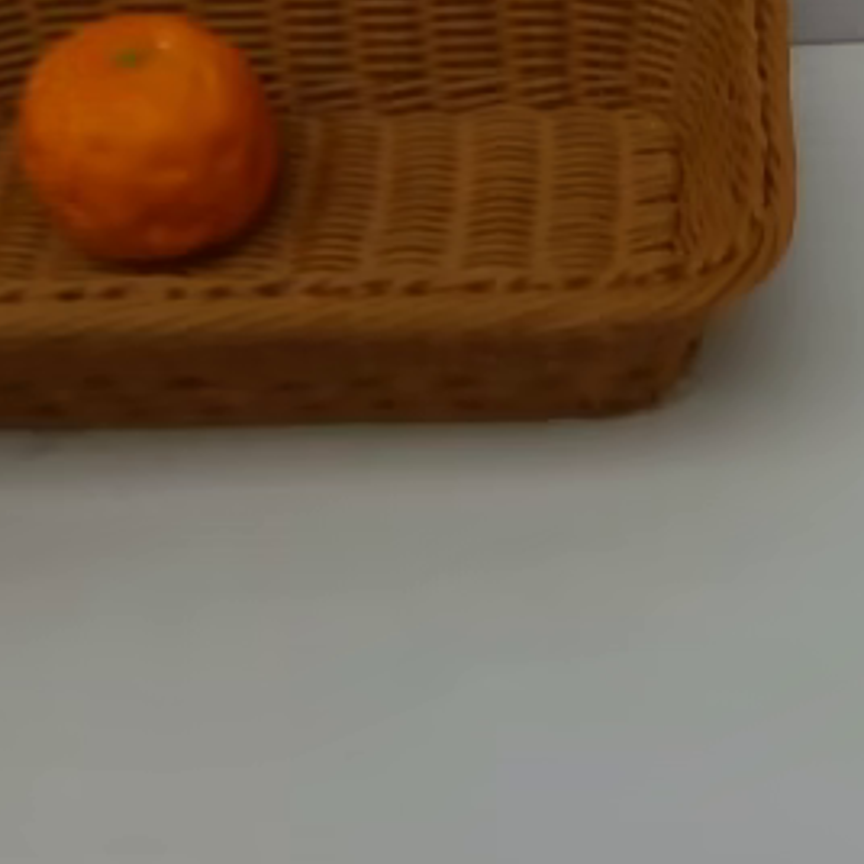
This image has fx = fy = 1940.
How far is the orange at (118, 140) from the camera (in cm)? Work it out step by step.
Actual span ≈ 7.5 cm
Edge pixels: (14, 140), (278, 140)
Apparent span = 278 − 14 = 264 px
Depth = focal length × actual span / apparent span = 1940 × 7.5 / 264 = 55.1 cm
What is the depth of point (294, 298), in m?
0.485
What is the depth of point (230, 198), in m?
0.578
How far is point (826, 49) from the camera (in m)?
0.680
